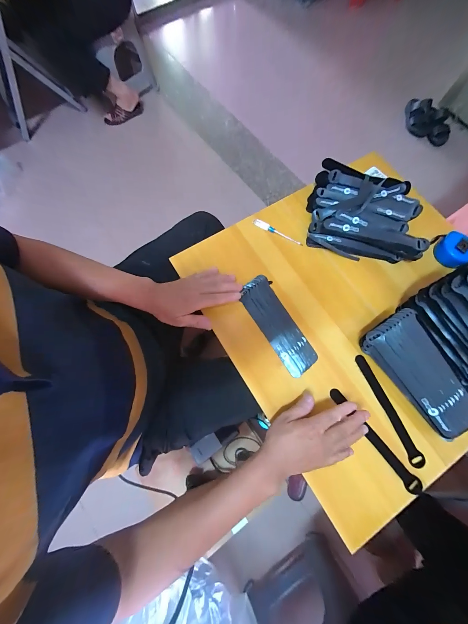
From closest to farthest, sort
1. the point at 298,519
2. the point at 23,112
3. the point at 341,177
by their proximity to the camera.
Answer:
the point at 341,177, the point at 298,519, the point at 23,112

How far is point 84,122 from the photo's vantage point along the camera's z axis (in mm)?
1249

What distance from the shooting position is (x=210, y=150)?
129.2 cm

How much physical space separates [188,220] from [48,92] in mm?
1324

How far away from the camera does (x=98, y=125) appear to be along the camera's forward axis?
1268 mm

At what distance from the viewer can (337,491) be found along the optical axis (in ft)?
1.24

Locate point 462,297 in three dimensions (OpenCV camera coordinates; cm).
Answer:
(35.7, -2.2, 35.4)

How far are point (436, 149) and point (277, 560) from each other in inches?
80.10

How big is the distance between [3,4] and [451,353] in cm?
199.5

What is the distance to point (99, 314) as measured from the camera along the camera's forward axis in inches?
15.15

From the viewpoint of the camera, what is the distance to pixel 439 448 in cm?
39.1

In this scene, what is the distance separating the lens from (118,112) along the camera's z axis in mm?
1235

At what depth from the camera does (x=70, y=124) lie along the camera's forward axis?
4.039 feet

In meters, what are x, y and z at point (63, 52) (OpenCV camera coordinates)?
(-0.803, -1.222, 1.070)

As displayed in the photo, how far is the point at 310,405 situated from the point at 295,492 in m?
0.61

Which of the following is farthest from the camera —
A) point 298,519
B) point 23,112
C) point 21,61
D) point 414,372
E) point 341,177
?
point 23,112

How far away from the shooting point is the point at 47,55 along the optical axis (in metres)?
1.08

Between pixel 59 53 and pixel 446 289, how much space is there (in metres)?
1.81

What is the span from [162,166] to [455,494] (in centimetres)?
180.8

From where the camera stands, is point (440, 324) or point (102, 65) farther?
point (102, 65)

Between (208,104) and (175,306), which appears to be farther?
(208,104)

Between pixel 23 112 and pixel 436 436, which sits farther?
pixel 23 112

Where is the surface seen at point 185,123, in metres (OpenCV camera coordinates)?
(-0.278, -1.082, 1.304)
